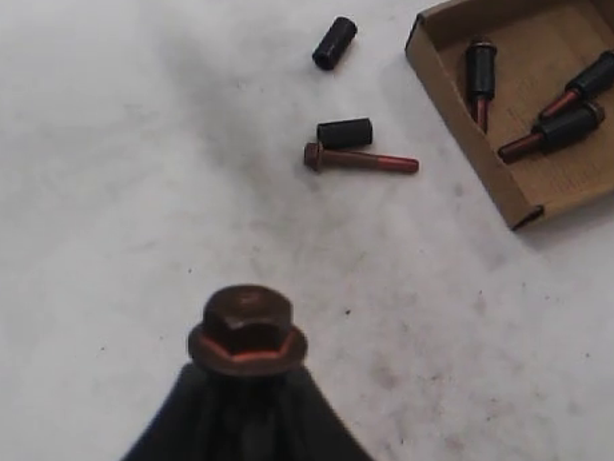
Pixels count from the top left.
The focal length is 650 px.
In a Cartesian frame with y pointing up over the image, would subtracting the y of the copper bolt at column 317, row 155 from the y of the rusty bolt at column 244, row 338 give a positive or negative number?

negative

Suppose a person claims the rusty bolt at column 244, row 338 is closer to the lens than the copper bolt at column 317, row 155. Is that person right or wrong?

right

Relative to the box at column 550, row 19, is steering to the left a move away from or toward it?

away from

If a waterline drawn on the image rose steadily from its bottom edge, which of the rusty bolt at column 244, row 338 or the copper bolt at column 317, row 155 would it reach last?

the copper bolt

To drop the box at column 550, row 19 out of the shot soonest, which way should the camera pan, right or left?

left

